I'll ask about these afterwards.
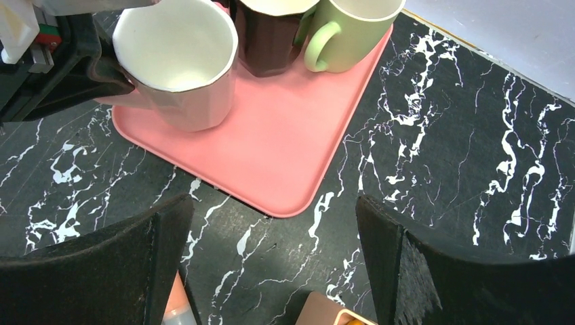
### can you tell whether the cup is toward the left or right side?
left

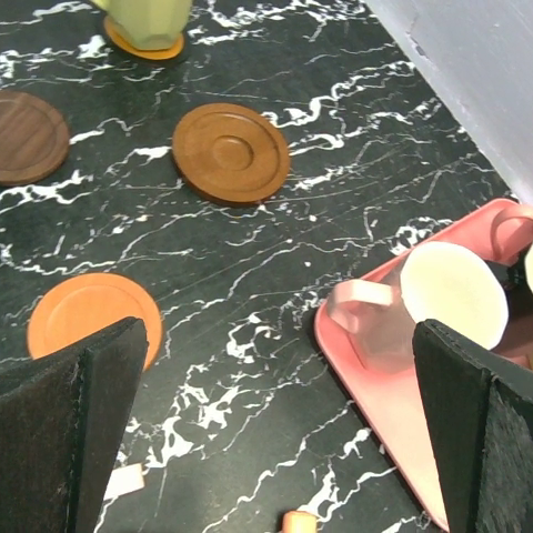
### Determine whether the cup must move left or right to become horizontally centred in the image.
left

